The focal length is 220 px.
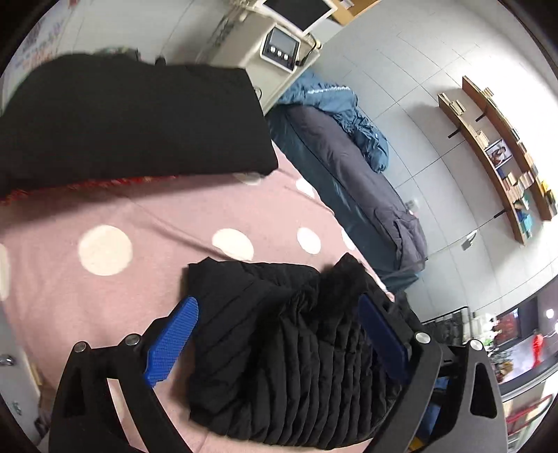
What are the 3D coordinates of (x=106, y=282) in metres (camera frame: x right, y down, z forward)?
(-0.213, 0.059, 0.195)

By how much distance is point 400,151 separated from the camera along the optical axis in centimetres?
147.1

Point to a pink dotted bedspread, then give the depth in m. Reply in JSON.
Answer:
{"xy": [140, 223], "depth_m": 0.260}

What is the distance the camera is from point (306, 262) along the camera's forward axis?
458 millimetres

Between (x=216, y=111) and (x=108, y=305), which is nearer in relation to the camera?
(x=108, y=305)

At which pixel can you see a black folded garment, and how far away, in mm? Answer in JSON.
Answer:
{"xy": [129, 118], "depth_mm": 203}

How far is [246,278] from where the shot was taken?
28.3 cm

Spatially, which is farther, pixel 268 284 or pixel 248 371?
pixel 268 284

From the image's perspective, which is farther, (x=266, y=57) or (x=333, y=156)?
(x=333, y=156)

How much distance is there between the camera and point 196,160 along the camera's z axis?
0.307m

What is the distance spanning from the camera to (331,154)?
43.86 inches

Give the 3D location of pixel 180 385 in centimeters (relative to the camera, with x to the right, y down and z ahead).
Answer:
(-11.6, 17.8, 18.6)

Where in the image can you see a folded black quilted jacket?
[296, 352]

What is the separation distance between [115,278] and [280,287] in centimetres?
23.4

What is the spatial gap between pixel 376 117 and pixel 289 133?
936 millimetres

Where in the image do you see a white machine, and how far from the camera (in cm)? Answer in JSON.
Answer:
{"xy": [279, 52], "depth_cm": 73.3}

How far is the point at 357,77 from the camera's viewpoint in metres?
1.588

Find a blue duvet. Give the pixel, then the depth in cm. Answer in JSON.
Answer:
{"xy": [335, 105], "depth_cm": 132.7}

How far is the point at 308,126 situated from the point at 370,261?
0.858 meters

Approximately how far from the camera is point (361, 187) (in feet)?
3.395

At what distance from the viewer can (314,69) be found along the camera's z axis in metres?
1.878

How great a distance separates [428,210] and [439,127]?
27.72 inches
